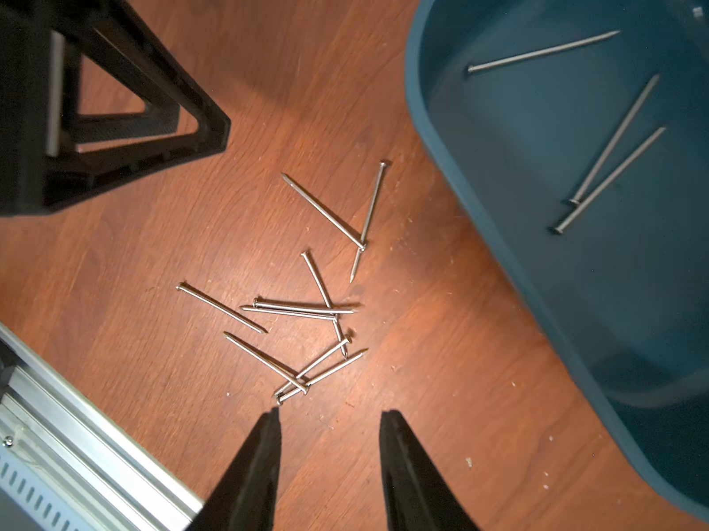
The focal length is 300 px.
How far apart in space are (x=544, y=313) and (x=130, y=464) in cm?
31.6

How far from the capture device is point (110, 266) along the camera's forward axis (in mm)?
219

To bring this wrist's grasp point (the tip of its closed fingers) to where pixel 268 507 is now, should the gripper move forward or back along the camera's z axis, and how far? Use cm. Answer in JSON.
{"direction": "back", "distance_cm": 2.1}

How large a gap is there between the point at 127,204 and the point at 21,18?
0.171 metres

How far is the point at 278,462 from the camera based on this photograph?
0.088 metres

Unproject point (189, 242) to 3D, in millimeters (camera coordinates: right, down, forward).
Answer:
(-120, -16, 210)

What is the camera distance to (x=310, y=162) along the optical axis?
194 millimetres

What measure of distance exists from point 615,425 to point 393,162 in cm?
15.5

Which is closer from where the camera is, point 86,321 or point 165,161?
point 165,161

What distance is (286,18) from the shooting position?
18.5 cm

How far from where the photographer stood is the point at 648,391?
17.8 cm

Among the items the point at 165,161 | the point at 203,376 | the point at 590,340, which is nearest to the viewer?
the point at 165,161

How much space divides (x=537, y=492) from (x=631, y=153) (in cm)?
19.5

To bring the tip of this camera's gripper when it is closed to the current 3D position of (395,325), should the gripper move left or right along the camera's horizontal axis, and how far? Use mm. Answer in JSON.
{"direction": "right", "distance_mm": 31}

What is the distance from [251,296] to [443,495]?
0.172m

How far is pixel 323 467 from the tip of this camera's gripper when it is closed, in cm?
14.8

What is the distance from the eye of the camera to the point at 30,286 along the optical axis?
229mm

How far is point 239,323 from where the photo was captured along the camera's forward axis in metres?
0.212

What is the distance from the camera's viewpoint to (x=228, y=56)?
19.2 cm

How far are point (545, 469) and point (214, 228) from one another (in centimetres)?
26.2

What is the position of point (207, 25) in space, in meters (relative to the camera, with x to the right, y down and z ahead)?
(-0.098, -0.149, 0.191)

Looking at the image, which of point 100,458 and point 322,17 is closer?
point 322,17

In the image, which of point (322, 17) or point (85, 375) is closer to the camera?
point (322, 17)

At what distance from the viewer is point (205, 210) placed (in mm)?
205

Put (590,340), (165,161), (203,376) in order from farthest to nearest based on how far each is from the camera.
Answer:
(203,376) > (590,340) > (165,161)

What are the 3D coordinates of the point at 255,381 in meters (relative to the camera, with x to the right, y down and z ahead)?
(-0.073, 0.079, 0.215)

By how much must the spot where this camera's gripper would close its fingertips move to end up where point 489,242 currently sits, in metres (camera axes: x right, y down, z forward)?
(0.059, -0.058, 0.027)
